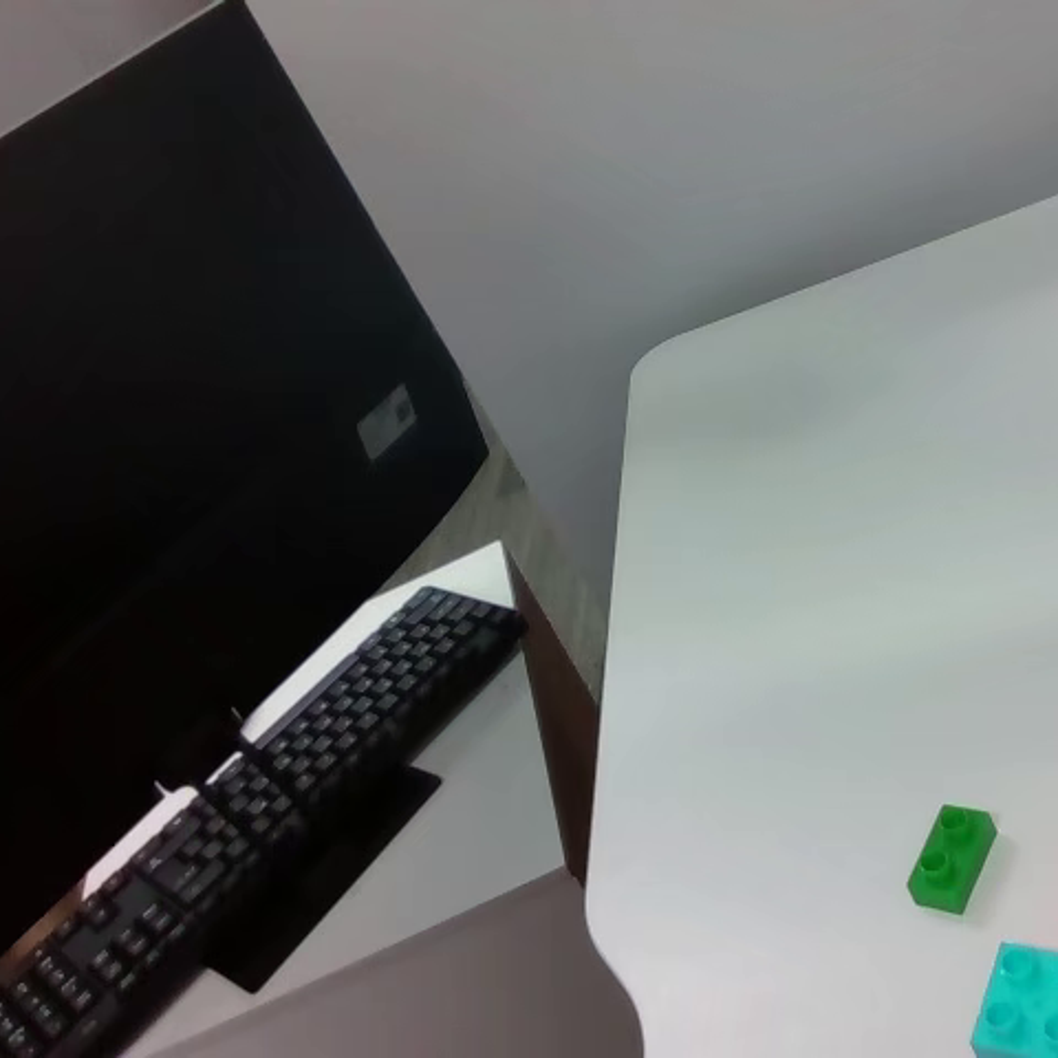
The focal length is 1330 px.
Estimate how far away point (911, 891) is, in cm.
39.6
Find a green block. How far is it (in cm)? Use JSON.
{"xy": [959, 838], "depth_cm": 40.2}
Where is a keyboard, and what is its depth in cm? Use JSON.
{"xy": [73, 997], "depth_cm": 78.0}
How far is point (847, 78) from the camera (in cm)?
70.1
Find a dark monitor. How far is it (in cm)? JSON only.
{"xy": [225, 428], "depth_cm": 78.8}
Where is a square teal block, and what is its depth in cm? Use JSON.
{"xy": [1048, 1001], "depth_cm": 35.4}
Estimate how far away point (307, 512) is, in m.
0.846
